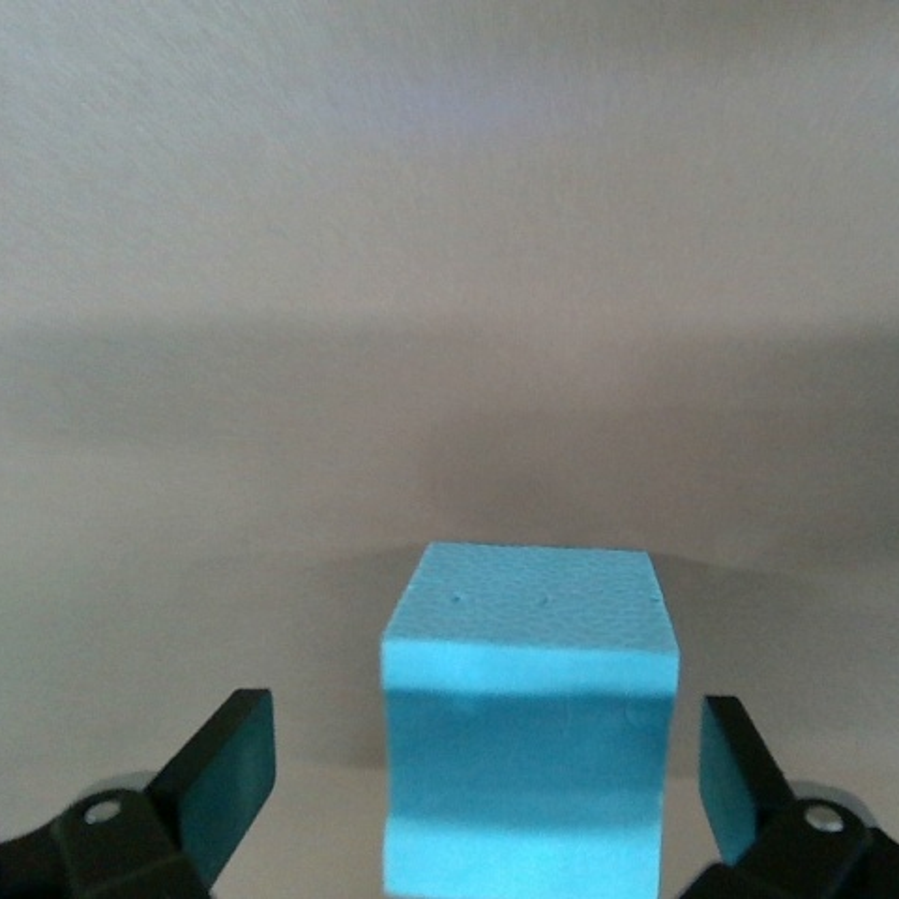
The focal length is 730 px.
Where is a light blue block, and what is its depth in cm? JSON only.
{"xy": [529, 712], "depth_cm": 14.2}
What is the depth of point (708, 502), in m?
0.192
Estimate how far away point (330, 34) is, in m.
0.157
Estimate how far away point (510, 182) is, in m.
0.166
